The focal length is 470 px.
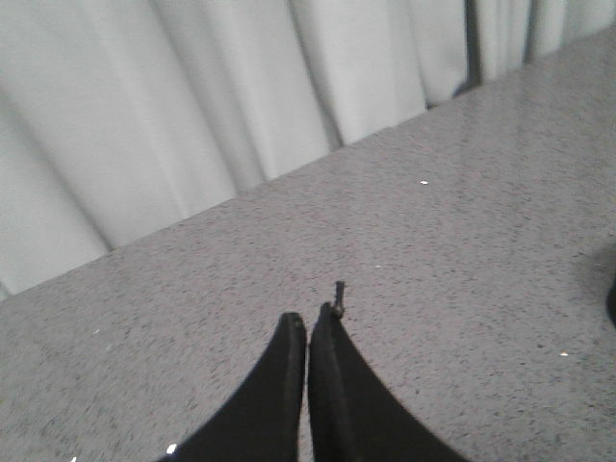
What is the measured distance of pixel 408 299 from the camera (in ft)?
1.340

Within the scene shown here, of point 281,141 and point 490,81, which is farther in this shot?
point 490,81

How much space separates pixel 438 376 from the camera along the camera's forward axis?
35.1cm

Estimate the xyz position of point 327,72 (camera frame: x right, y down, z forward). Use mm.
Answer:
(22, -164, 560)

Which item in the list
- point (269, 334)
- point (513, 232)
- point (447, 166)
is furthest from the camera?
point (447, 166)

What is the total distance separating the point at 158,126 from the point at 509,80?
1.562 ft

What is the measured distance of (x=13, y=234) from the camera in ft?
1.527

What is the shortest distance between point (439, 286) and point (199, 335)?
0.213 metres

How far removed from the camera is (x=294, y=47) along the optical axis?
0.515m

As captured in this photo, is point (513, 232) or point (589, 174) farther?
point (589, 174)

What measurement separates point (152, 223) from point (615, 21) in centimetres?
75.3

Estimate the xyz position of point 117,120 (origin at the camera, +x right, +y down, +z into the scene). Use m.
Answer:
(-0.187, -0.089, 0.469)

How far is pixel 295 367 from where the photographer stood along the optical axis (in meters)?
0.086

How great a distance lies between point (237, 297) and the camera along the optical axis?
44.2 centimetres

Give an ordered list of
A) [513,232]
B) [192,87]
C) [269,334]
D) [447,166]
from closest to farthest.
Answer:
[269,334]
[513,232]
[192,87]
[447,166]

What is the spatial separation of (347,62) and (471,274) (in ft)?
0.926

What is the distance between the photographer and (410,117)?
633 mm

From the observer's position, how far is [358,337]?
388 millimetres

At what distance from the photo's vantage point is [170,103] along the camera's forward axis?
46.7 centimetres

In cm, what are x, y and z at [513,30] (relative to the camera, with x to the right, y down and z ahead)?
(29.1, -25.8, 68.1)

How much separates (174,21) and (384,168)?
0.895ft

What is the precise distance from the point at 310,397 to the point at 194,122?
42.7 centimetres
